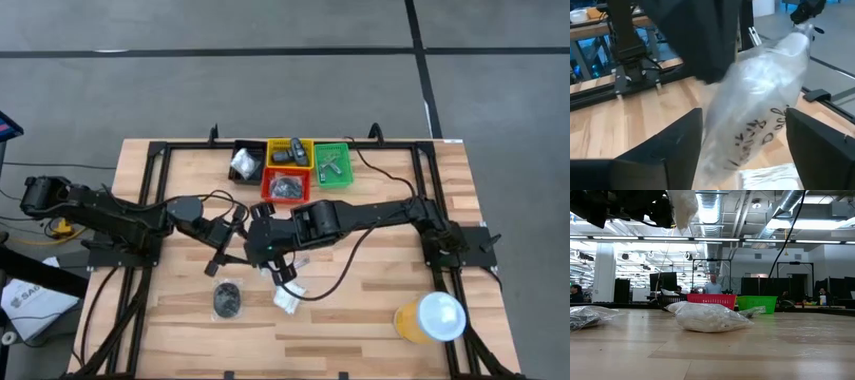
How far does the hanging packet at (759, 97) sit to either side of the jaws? Right by 4 millimetres
